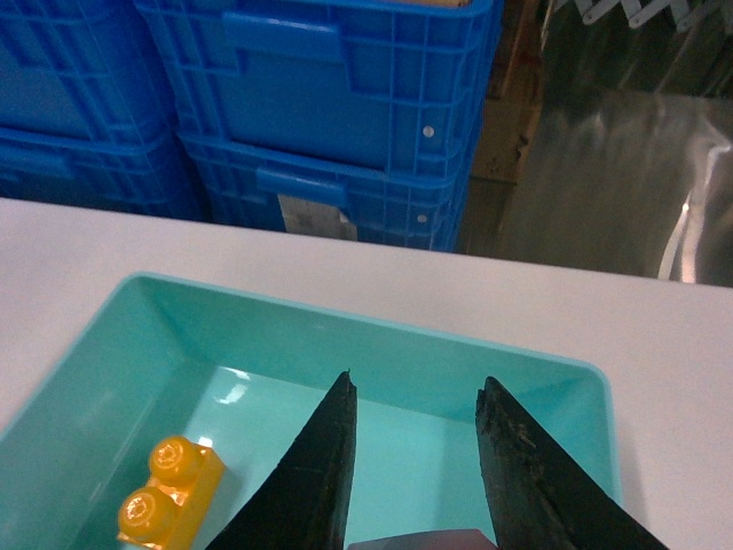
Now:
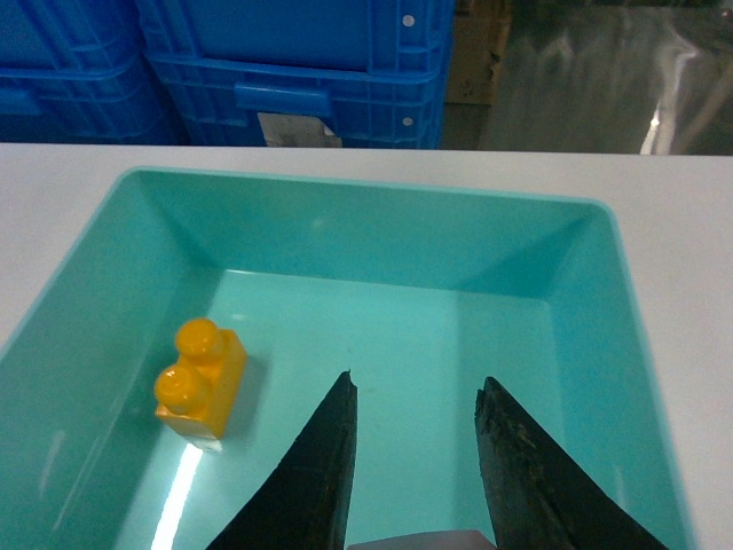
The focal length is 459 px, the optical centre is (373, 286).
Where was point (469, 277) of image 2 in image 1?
[459, 409]
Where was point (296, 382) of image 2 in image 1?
hidden
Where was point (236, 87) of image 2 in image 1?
[258, 171]
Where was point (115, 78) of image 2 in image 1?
[145, 154]
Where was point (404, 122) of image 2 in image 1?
[419, 218]
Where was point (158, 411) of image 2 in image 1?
[120, 536]
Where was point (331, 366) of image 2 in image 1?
hidden
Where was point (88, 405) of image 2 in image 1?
[54, 514]
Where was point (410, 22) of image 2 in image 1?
[430, 133]
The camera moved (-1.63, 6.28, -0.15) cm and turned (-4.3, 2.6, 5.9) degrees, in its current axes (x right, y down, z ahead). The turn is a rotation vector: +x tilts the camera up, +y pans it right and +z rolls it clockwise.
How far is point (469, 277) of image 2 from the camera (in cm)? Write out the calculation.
Same point in image 1: (459, 409)
Lens distortion: small
Corrected for the turn = (459, 409) rotated by (4.3, -2.6, -5.9) degrees = (447, 364)
Disparity in y = 364 − 277 = 87 px
Pixels from centre = 364 − 286 = 78 px
Depth = (focal length × move down − pixels from centre × move ahead) / disparity = (459 × 6.28 − 78 × (-0.15)) / 87 = (2882.52 − (-11.7)) / 87 = 2894.22 / 87 = 33.3 cm
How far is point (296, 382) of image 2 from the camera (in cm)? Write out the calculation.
Same point in image 1: hidden, so can't triangulate
Depth by eye ≈ 31.2 cm
